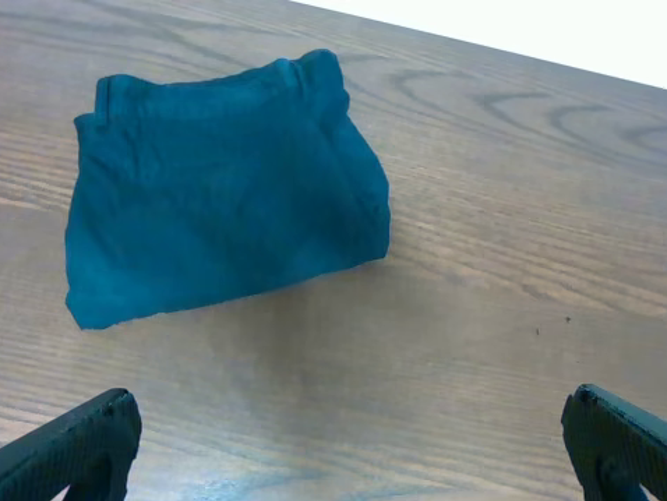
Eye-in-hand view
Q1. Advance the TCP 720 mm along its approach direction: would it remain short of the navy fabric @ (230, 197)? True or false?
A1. false

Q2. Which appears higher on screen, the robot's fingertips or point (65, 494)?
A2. the robot's fingertips

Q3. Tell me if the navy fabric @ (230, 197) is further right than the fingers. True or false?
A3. false

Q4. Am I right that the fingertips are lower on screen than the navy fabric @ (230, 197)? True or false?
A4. true

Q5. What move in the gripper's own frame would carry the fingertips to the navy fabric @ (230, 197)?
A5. left by 110 mm, down by 62 mm, forward by 313 mm

